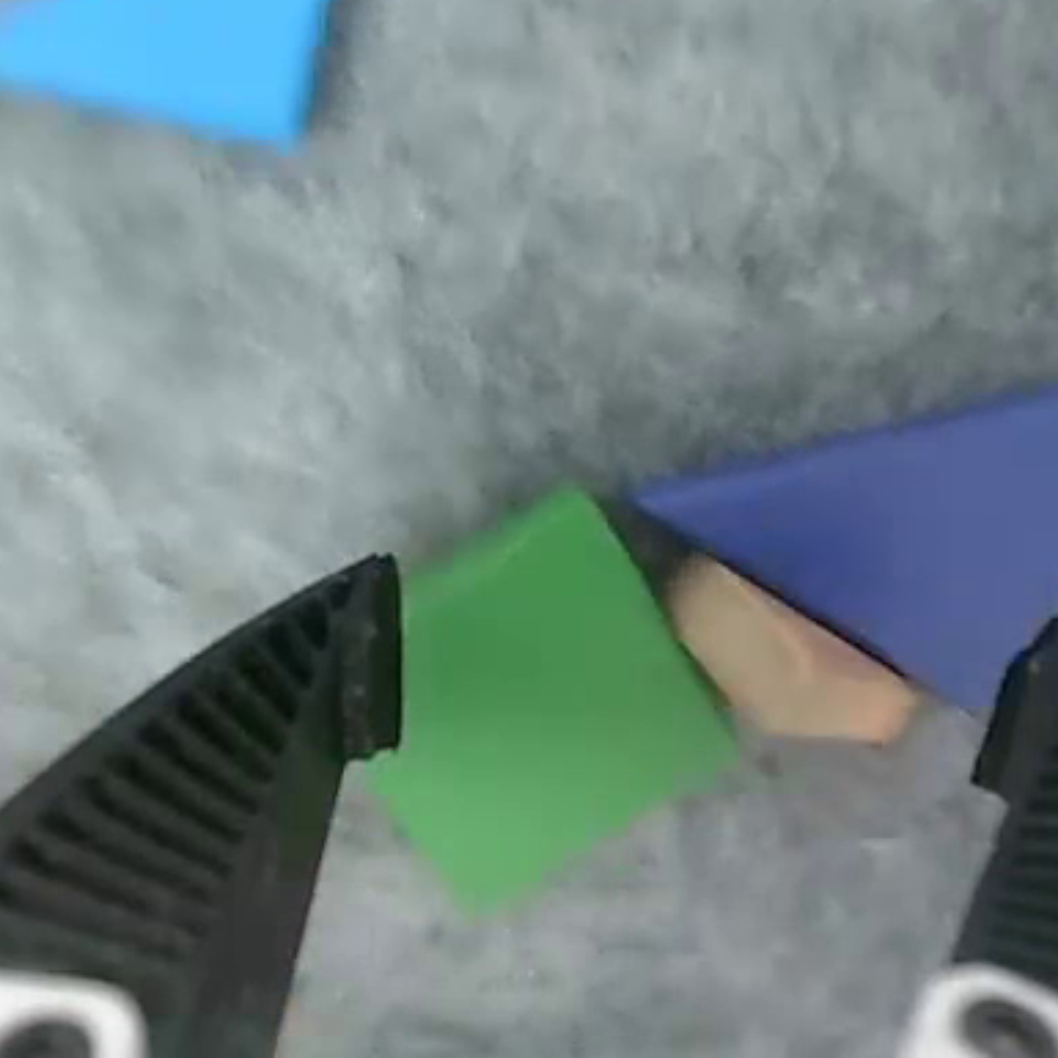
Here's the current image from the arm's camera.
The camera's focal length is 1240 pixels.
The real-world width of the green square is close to 0.036 meters.
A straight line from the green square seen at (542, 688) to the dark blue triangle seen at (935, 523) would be 0.047 meters long.
